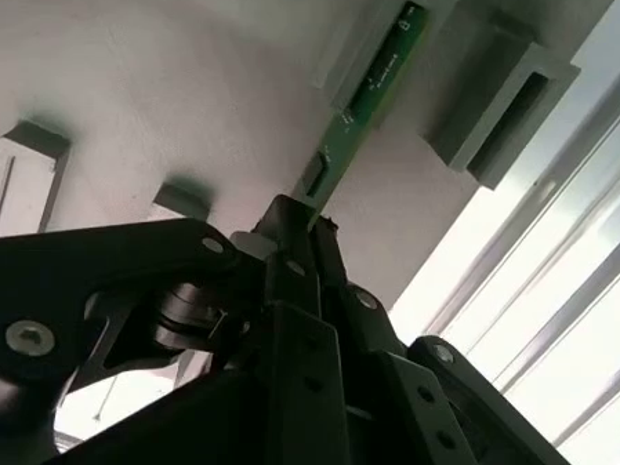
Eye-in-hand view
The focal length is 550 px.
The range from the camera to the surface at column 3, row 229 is 16.4 centimeters.
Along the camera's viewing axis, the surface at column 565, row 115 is 17.6 centimeters out.
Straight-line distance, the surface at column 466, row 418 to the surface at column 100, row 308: 7.3 centimeters.
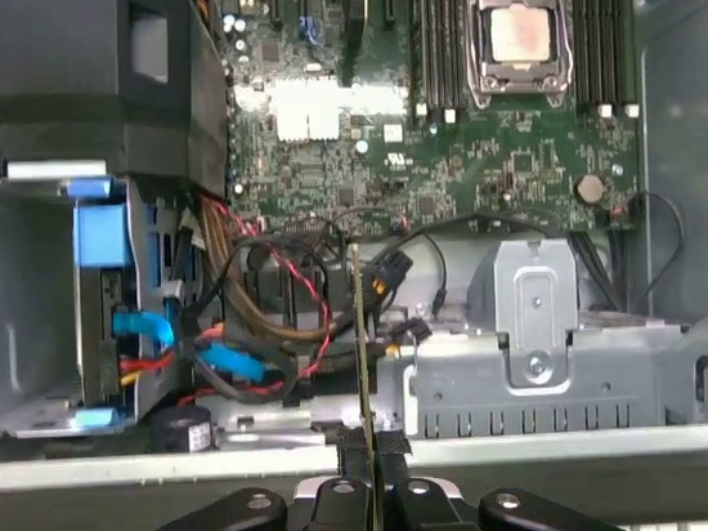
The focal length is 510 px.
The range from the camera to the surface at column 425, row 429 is 29.5 centimeters.
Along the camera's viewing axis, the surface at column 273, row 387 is 27.5 centimeters out.
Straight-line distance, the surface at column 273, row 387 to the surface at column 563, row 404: 16.8 centimeters.
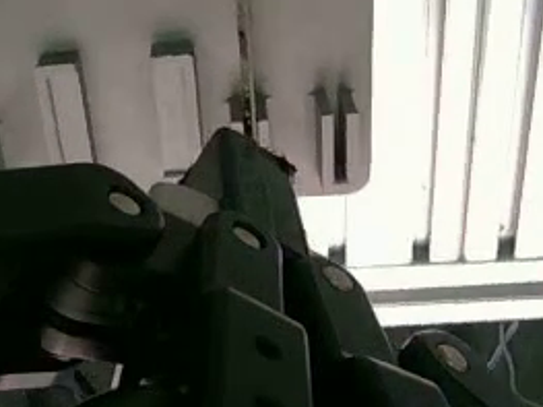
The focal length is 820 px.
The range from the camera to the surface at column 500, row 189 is 38.5 centimeters.
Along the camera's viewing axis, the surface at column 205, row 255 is 11.2 centimeters out.
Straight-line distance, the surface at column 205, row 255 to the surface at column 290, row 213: 3.5 centimeters.
